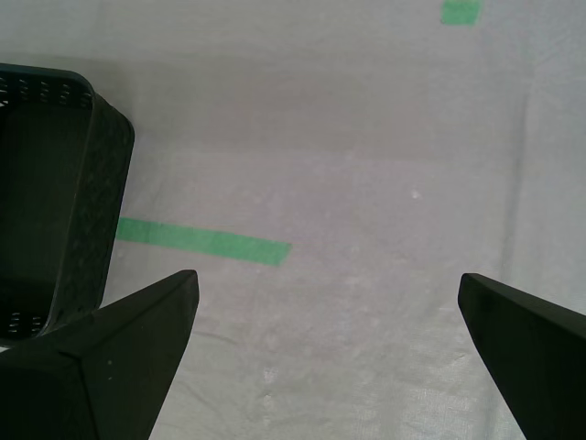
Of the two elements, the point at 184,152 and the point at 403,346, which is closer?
the point at 403,346

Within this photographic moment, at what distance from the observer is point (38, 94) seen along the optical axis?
29.2 cm

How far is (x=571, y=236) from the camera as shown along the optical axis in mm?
253

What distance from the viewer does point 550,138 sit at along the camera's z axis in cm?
26.1

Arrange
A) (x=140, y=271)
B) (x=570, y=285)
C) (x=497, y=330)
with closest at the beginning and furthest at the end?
1. (x=497, y=330)
2. (x=570, y=285)
3. (x=140, y=271)

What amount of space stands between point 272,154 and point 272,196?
1.35 inches

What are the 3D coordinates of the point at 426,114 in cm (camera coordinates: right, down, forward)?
(9.9, -8.4, 27.4)

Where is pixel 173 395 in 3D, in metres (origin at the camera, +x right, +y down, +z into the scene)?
(-0.100, 0.137, 0.278)

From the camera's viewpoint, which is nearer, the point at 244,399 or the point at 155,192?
the point at 244,399

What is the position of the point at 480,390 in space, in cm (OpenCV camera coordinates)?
(13.1, 12.2, 25.3)

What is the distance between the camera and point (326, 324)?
0.885 feet

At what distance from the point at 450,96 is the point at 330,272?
0.543ft

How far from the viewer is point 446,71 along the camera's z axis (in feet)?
0.90

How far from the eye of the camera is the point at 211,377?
276 mm

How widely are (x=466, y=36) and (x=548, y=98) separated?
78 mm

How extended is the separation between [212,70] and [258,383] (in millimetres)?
258

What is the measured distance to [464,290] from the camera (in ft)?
0.34

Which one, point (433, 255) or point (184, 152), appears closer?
point (433, 255)

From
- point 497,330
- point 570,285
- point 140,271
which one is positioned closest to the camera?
point 497,330

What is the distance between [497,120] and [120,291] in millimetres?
329

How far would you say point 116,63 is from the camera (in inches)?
12.16

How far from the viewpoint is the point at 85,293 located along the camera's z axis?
0.877 ft

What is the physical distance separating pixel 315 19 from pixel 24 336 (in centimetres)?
32.8
